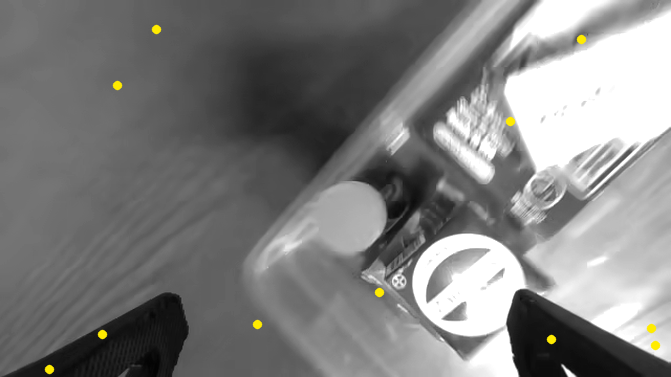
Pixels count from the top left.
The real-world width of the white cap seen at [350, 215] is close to 31 mm.
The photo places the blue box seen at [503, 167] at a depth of 205 mm.
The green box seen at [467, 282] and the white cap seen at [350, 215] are 83 mm apart.
